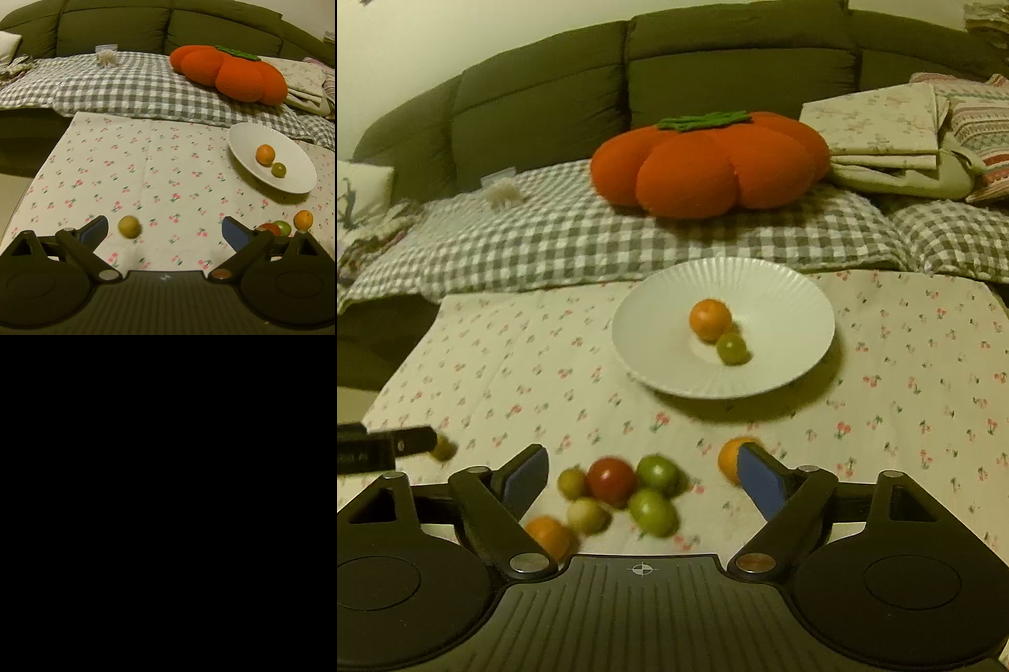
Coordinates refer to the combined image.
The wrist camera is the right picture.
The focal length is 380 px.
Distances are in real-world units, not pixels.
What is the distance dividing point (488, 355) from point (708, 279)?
0.28 meters

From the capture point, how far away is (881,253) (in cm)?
41.6

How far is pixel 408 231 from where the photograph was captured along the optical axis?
2.749 ft

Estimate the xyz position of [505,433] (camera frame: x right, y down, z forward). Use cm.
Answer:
(-15.9, 9.3, 33.5)

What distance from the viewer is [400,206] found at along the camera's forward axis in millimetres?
891

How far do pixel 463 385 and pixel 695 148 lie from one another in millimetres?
406

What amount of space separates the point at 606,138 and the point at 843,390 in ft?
2.87

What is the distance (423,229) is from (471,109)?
17.59 inches

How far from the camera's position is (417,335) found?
641mm

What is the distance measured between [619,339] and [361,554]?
12.49 inches

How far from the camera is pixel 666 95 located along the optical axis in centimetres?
83.9

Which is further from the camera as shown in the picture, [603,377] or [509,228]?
[509,228]

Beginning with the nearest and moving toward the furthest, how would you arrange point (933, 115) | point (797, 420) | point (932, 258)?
point (797, 420) → point (932, 258) → point (933, 115)

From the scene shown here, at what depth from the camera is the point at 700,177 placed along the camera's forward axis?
439 mm

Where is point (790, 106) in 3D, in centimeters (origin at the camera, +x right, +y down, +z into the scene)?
(28.5, -54.4, 76.6)

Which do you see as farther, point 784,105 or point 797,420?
point 784,105

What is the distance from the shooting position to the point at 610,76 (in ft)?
2.77

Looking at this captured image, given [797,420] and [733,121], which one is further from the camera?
[733,121]

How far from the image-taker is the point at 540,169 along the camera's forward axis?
89.3 centimetres

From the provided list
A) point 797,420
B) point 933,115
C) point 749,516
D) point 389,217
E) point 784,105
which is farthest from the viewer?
point 389,217

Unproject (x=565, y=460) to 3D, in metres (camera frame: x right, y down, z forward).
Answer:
(-0.090, 0.104, 0.304)

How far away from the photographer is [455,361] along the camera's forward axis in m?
0.43

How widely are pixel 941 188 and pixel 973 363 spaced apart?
342mm
